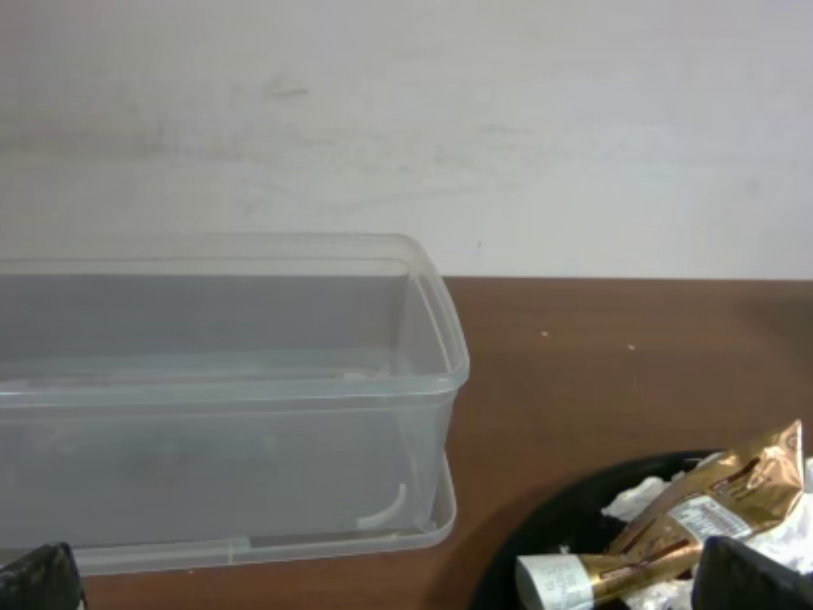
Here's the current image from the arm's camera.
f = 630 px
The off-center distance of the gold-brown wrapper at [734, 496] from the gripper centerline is 165 millimeters right.
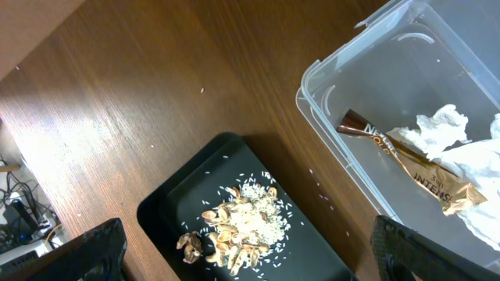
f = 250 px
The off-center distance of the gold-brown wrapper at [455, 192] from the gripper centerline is 223 millimeters right.
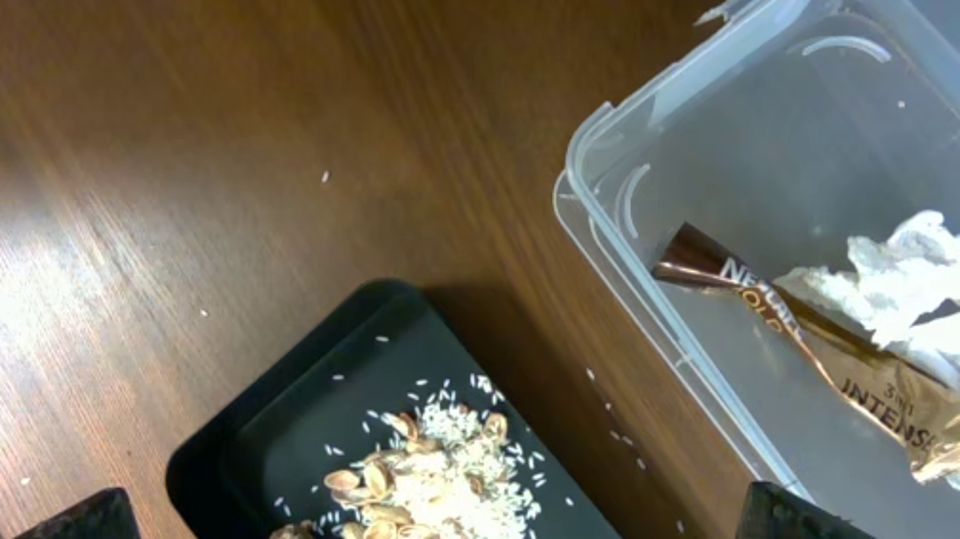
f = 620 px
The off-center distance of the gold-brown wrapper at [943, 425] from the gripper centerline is 223 millimeters right.
